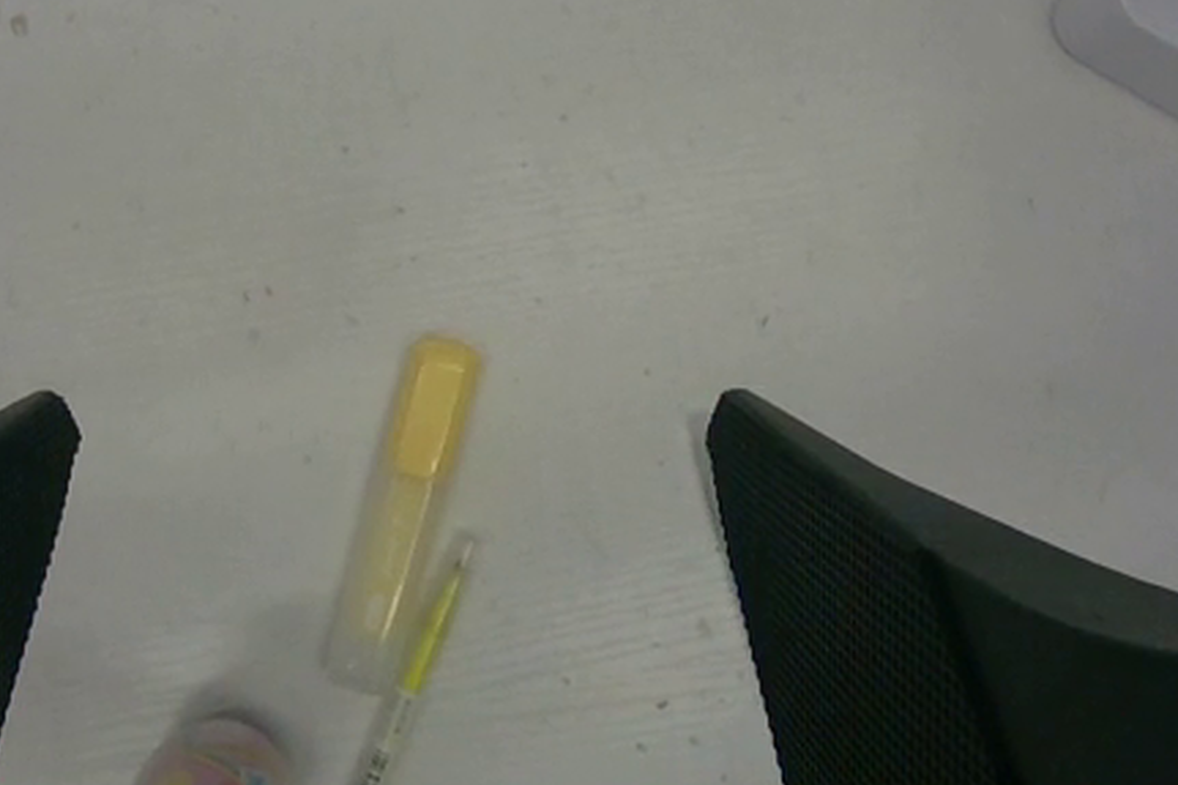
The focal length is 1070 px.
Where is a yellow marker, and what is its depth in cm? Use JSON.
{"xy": [405, 499], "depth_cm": 34.7}
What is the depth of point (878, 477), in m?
0.108
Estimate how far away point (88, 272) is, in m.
0.363
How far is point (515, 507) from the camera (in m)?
0.359
